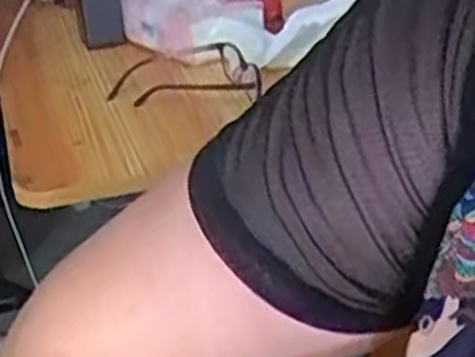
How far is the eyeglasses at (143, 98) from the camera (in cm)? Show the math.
Edge pixels: (106, 97), (262, 85)
Actual size ≈ 16.6 cm
Size in pixels = √((262 - 106)² + (97 - 85)²) = 156 px
Focal length ≈ 850 px
Distance from the camera = focal length × actual size / size in pixels = 850 × 16.6 / 156 = 90.4 cm
